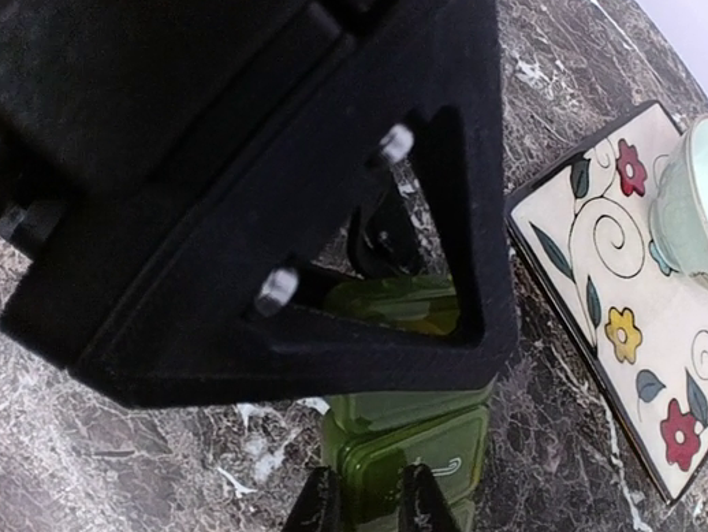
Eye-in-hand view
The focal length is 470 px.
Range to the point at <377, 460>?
8.9 centimetres.
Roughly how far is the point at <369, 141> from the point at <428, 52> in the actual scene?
1.2 centimetres.
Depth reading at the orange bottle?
Not in view.
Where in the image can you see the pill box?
<409, 432>
